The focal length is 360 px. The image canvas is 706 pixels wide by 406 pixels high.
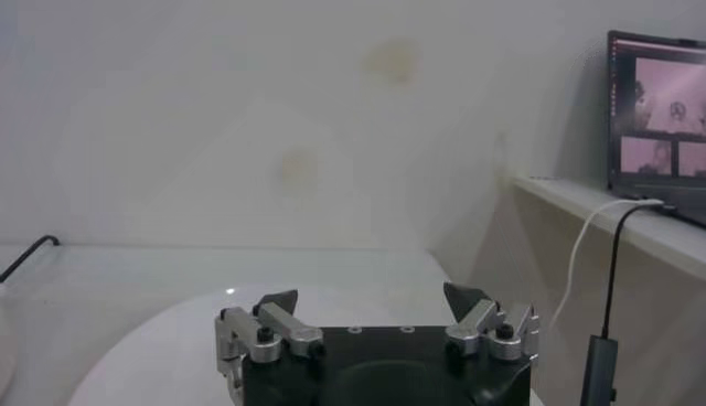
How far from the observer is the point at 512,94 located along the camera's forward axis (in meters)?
0.610

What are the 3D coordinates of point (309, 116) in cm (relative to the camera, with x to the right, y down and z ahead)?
(-7.3, -14.7, 57.0)

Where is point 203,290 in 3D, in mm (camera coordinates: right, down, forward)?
(-206, 109, 491)

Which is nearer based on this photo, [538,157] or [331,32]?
[331,32]

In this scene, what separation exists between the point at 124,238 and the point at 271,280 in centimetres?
26.6

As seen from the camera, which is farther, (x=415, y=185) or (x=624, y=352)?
(x=624, y=352)

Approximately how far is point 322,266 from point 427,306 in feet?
0.586

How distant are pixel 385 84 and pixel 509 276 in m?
0.449

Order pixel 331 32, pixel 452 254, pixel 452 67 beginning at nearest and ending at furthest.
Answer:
pixel 331 32, pixel 452 67, pixel 452 254

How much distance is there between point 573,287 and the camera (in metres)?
0.738

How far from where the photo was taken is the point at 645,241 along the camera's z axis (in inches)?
15.57

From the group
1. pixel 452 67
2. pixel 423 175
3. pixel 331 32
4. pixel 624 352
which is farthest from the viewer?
pixel 624 352

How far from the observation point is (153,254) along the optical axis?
0.570 metres

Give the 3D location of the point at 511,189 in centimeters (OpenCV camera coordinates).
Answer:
(28.6, -3.8, 66.7)

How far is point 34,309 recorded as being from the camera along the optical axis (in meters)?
0.426

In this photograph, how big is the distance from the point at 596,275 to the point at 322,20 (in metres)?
0.700

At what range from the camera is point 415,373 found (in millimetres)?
135

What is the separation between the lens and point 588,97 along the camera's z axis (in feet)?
2.078

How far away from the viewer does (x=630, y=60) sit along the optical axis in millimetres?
592

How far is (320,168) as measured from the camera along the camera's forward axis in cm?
60.0

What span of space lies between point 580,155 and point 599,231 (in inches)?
6.01

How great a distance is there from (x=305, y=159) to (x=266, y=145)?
6.4 cm

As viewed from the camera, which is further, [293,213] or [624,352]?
[624,352]
